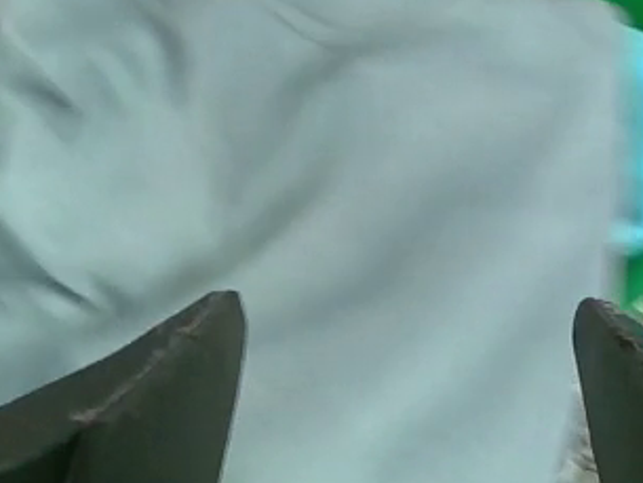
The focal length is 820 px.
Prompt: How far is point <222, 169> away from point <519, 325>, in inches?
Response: ~4.7 in

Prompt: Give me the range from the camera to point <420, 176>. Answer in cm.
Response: Point <420, 176> sits about 29.2 cm away.

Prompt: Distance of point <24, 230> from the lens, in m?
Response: It's 0.281 m away.

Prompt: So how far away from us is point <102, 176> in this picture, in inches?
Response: I'd say 10.9 in.

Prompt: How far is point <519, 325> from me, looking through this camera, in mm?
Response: Its depth is about 292 mm.

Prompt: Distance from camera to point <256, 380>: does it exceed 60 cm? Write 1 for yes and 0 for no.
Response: 0

